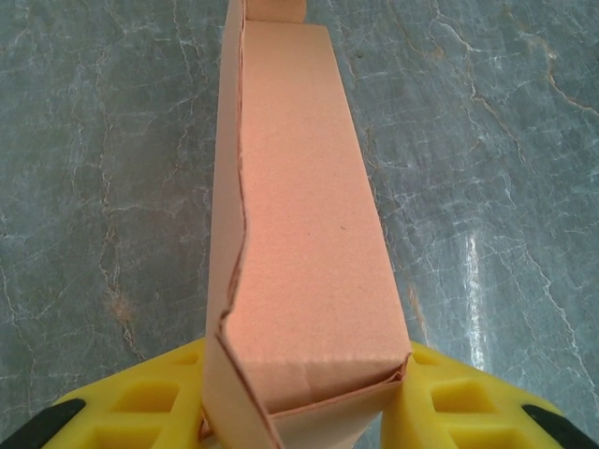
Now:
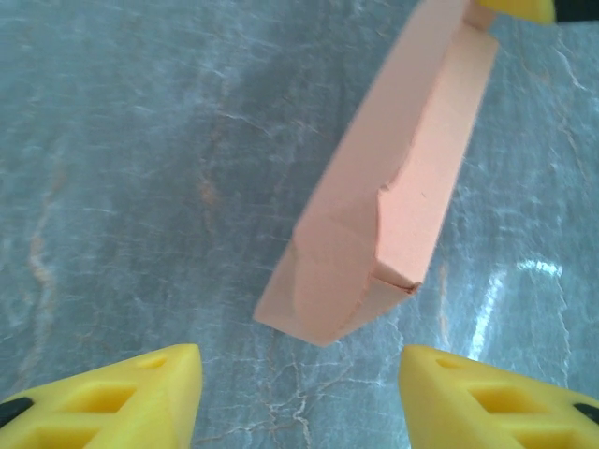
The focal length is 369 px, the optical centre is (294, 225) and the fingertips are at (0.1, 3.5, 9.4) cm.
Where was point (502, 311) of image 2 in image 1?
[489, 314]
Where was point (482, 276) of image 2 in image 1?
[455, 283]
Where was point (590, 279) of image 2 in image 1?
[561, 243]
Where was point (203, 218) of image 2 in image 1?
[125, 340]
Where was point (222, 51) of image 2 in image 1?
[90, 139]
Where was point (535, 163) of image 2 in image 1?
[462, 141]
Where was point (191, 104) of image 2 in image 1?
[71, 211]
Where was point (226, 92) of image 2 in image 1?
[107, 183]
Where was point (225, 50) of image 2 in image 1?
[93, 136]
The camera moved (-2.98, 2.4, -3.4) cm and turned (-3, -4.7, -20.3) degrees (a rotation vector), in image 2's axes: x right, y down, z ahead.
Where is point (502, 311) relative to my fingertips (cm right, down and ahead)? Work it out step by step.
Match in image 1: (489, 314)
Lens distortion: small
With the camera's turn undone = (489, 314) rotated by (3, 4.7, 20.3) degrees = (484, 366)
Disparity in y = 366 - 311 = 55 px
Pixels from centre = 366 - 225 = 141 px
Depth = (focal length · move down - pixels from centre · move ahead) / disparity = (369 · 2.4 - 141 · (-3.4)) / 55 = (885.6 - (-479.4)) / 55 = 1365 / 55 = 24.8 cm
Right of the camera = (x - centre x) · depth / focal length = (502 - 294) · 24.8 / 369 = 14.0 cm
Down from the camera = (y - centre y) · depth / focal length = (311 - 225) · 24.8 / 369 = 5.8 cm
Offset = (right, down, depth) - fingertips = (14.0, 5.8, 24.8) - (0.1, 3.5, 9.4) = (13.9, 2.3, 15.4) cm
Between the fingers? no
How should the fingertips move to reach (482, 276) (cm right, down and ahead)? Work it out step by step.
Match in image 1: (455, 283)
Lens distortion: small
With the camera's turn undone = (455, 283) rotated by (3, 4.7, 20.3) degrees = (462, 324)
Disparity in y = 324 - 276 = 48 px
Pixels from centre = 324 - 225 = 99 px
Depth = (focal length · move down - pixels from centre · move ahead) / disparity = (369 · 2.4 - 99 · (-3.4)) / 48 = (885.6 - (-336.6)) / 48 = 1222.2 / 48 = 25.5 cm
Right of the camera = (x - centre x) · depth / focal length = (482 - 294) · 25.5 / 369 = 13.0 cm
Down from the camera = (y - centre y) · depth / focal length = (276 - 225) · 25.5 / 369 = 3.5 cm
Offset = (right, down, depth) - fingertips = (13.0, 3.5, 25.5) - (0.1, 3.5, 9.4) = (12.9, 0.0, 16.1) cm
Between the fingers? no
